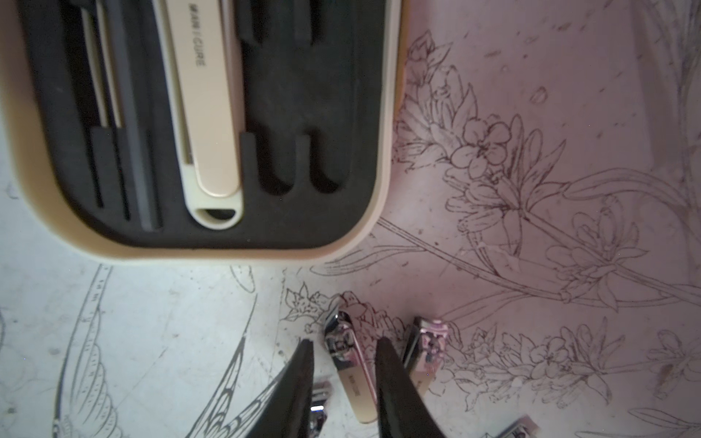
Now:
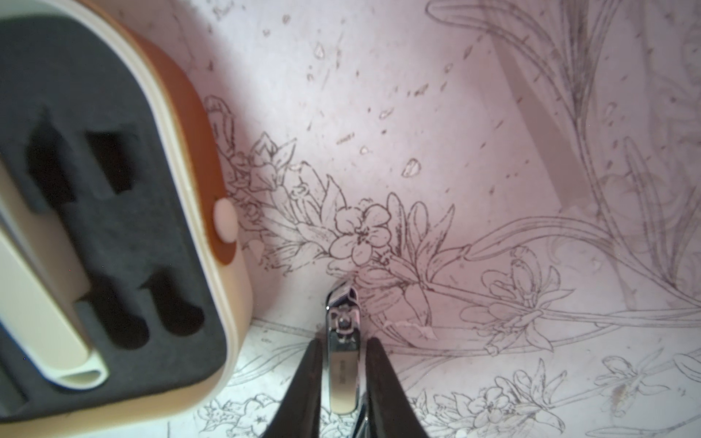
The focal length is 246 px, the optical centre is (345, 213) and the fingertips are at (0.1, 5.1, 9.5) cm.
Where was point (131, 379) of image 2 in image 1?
[262, 226]
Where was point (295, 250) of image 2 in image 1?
[422, 149]
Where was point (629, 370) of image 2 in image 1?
[678, 349]
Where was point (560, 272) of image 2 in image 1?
[640, 230]
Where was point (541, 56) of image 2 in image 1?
[665, 22]
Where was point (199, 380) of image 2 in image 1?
[323, 244]
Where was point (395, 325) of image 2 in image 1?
[487, 248]
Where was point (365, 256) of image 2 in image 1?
[479, 171]
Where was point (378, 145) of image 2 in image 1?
[517, 67]
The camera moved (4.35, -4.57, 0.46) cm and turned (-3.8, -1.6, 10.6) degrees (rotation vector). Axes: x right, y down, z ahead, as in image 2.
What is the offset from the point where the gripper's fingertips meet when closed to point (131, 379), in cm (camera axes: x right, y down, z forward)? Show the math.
In image 1: (262, 226)
Lens distortion: small
With the camera's turn undone = (262, 226) rotated by (3.8, 1.6, -10.6) degrees = (272, 224)
Disparity in y = 224 − 379 = -155 px
Pixels from centre = 224 − 213 = 11 px
Depth = (focal length × move down − pixels from centre × move ahead) ÷ disparity = (246 × (-4.57) − 11 × 0.46) ÷ (-155) = (-1124.22 − 5.06) ÷ (-155) = -1129.28 ÷ (-155) = 7.3 cm
Right of the camera ≈ -6.4 cm
Down from the camera ≈ 4.6 cm
Offset = (right, down, depth) − fingertips = (-6.4, 4.6, 7.3) − (0.1, 5.1, 9.5) = (-6.5, -0.5, -2.2) cm
Would closing now pinch that exact spot? no
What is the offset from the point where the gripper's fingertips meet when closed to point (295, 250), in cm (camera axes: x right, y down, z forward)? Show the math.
In image 1: (422, 149)
Lens distortion: small
With the camera's turn undone = (422, 149) rotated by (3.8, 1.6, -10.6) degrees = (416, 116)
Disparity in y = 116 − 250 = -134 px
Pixels from centre = 116 − 213 = -97 px
Depth = (focal length × move down − pixels from centre × move ahead) ÷ disparity = (246 × (-4.57) − (-97) × 0.46) ÷ (-134) = (-1124.22 − (-44.62)) ÷ (-134) = -1079.6 ÷ (-134) = 8.1 cm
Right of the camera = (x − centre x) × depth ÷ focal length = (295 − 345) × 8.1 ÷ 246 = -1.6 cm
Down from the camera = (y − centre y) × depth ÷ focal length = (250 − 213) × 8.1 ÷ 246 = 1.2 cm
Offset = (right, down, depth) − fingertips = (-1.6, 1.2, 8.1) − (0.1, 5.1, 9.5) = (-1.7, -3.9, -1.4) cm
Would closing now pinch that exact spot? no
